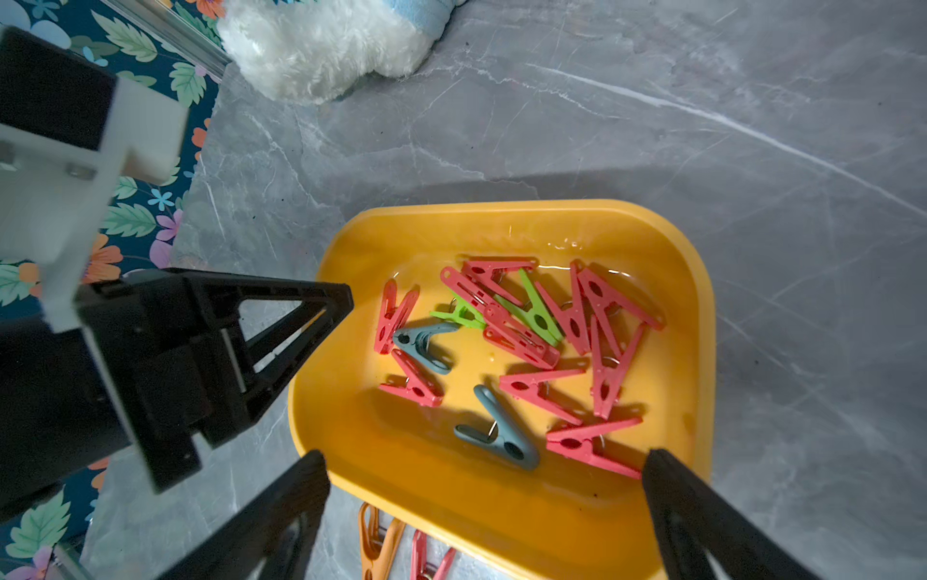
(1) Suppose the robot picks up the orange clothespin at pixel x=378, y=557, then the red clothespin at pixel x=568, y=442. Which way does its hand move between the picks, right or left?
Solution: right
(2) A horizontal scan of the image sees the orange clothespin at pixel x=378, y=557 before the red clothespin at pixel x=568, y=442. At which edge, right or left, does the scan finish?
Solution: right
